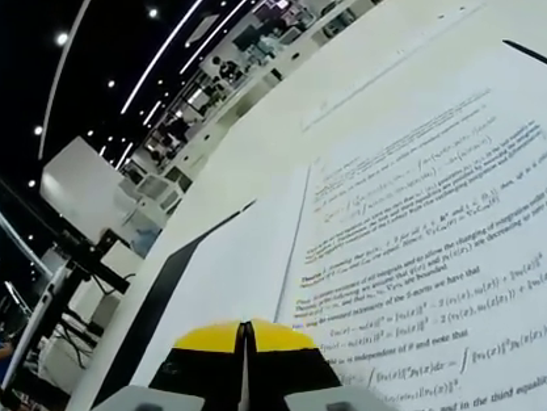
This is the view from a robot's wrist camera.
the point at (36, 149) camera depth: 123.2 in
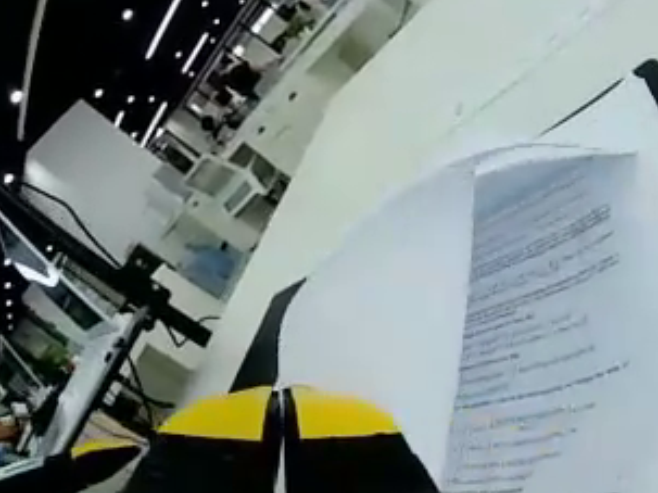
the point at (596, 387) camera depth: 6.2 in
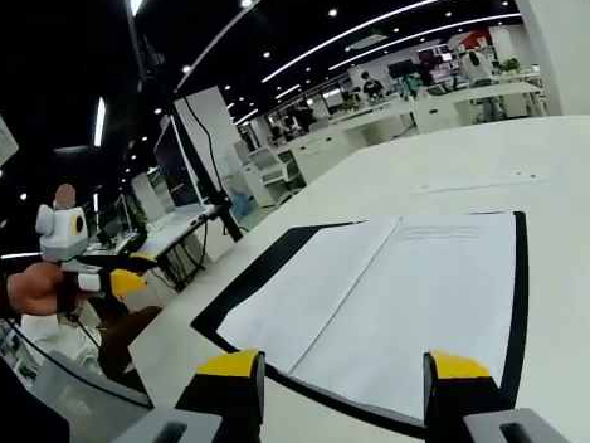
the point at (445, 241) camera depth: 11.8 in
